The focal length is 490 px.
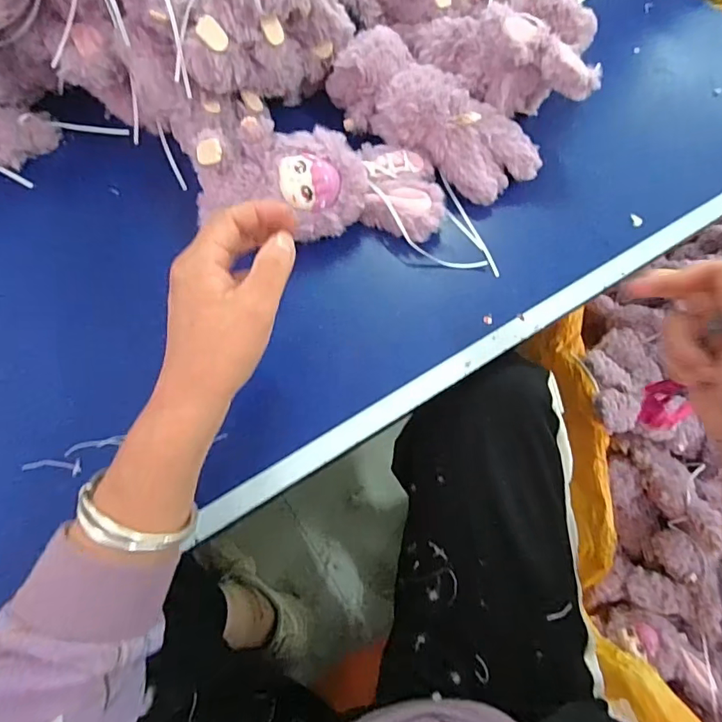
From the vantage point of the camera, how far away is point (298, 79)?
0.496 m

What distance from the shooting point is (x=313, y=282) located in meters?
0.438

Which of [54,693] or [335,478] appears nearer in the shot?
[54,693]

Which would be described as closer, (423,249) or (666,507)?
(423,249)

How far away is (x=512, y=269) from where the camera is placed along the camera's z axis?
0.452 meters

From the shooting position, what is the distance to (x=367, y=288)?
1.453ft

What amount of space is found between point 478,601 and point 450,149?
0.408m

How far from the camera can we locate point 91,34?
0.445m

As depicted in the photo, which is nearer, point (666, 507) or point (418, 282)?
point (418, 282)

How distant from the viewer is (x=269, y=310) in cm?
29.6

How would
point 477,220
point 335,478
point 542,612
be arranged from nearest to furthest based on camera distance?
point 542,612 → point 477,220 → point 335,478

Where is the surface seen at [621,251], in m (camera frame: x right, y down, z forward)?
(0.259, -0.109, 0.461)

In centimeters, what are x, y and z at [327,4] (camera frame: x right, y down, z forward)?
(-3.3, -35.4, 45.5)

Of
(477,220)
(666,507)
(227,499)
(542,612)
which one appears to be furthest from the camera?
(666,507)

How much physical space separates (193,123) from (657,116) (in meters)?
0.540

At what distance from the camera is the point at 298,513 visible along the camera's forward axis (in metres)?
0.880

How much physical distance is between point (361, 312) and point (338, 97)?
0.244 metres

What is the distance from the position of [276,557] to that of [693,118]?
0.871m

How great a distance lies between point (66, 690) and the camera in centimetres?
26.8

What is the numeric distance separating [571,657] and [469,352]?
0.914ft

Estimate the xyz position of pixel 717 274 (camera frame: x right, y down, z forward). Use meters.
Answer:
(0.216, -0.053, 0.278)

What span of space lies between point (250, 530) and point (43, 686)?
1.974 feet

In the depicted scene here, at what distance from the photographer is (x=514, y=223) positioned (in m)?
0.472
